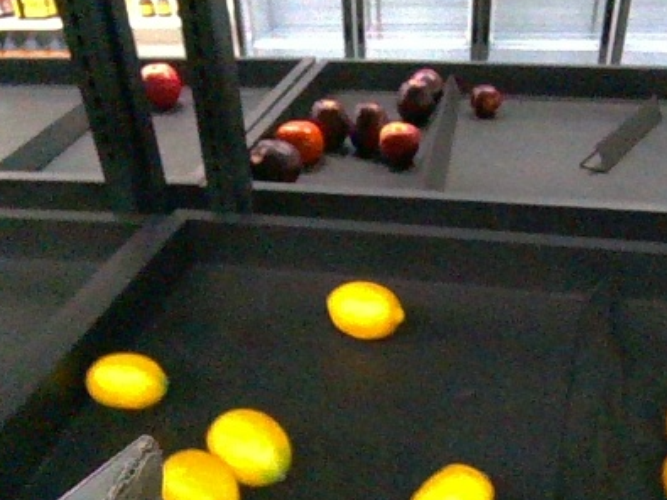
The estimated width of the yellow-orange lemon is 91 millimeters.
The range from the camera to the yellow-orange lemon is 791 millimeters.
